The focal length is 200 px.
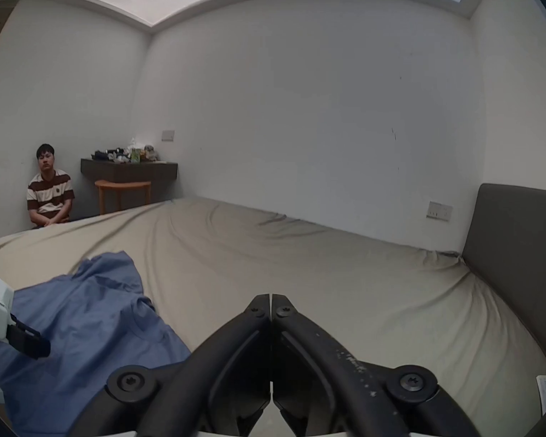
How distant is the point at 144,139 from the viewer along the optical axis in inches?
69.27

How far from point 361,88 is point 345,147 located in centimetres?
40.3

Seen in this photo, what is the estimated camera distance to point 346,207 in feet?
3.947

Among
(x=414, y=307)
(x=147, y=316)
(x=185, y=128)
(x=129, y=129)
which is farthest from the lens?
(x=129, y=129)

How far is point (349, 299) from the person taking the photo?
553 mm

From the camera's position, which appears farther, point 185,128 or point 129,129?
point 129,129

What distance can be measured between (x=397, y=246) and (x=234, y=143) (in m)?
1.285

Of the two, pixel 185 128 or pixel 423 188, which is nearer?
pixel 423 188

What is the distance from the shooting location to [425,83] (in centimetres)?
83.8

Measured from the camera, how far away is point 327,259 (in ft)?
2.643

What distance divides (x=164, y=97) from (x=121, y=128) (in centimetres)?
72.9

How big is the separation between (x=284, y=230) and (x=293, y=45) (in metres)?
1.284

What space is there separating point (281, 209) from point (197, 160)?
31.71 inches

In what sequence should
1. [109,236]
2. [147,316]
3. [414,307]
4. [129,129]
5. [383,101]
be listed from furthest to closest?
[129,129] → [383,101] → [109,236] → [414,307] → [147,316]

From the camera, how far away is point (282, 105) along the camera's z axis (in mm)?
1213

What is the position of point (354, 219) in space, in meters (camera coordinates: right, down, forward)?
(0.504, 0.008, 1.201)

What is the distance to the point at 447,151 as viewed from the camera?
35.08 inches

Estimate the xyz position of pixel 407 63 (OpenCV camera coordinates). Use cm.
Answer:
(86.4, -97.6, 85.0)

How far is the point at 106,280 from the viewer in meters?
0.396

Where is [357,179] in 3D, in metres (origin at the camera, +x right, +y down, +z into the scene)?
(0.511, -0.235, 1.147)

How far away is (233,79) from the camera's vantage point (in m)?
1.295

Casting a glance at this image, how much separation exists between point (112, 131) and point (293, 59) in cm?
203.3

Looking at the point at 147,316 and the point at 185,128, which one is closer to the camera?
the point at 147,316
